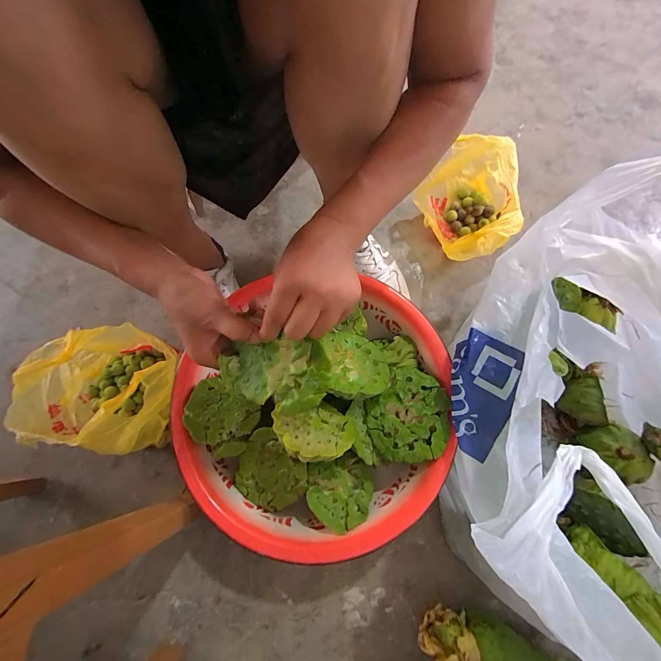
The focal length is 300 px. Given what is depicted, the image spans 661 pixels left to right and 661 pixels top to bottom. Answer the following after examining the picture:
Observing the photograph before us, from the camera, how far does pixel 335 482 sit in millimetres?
375

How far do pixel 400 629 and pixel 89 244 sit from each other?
565mm

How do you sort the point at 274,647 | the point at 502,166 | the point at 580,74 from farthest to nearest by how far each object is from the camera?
the point at 580,74 > the point at 502,166 > the point at 274,647

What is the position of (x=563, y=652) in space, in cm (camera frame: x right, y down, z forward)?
(27.6, 38.1, 35.9)

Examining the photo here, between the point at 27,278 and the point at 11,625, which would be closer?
the point at 11,625

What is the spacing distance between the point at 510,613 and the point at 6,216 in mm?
717

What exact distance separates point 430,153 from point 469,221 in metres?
0.332

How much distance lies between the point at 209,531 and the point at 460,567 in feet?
1.130

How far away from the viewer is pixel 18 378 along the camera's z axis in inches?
14.00

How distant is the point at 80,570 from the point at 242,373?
172mm

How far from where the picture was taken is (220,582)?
1.313ft

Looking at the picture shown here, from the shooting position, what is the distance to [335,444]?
12.46 inches

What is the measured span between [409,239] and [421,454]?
1.282ft

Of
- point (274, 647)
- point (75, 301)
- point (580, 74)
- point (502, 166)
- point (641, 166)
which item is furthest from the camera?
point (580, 74)

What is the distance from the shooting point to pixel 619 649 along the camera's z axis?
0.657 feet

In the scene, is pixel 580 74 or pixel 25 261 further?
pixel 580 74

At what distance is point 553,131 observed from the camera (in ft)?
2.175

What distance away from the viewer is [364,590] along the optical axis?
39.9 centimetres

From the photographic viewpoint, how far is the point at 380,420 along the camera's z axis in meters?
0.376

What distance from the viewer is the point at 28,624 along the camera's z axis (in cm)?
16.8

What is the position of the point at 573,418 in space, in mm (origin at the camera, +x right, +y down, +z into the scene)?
(361, 131, 452)

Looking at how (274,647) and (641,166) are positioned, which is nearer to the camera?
(641,166)

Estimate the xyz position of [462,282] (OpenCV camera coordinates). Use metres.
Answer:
(0.235, -0.085, 0.540)
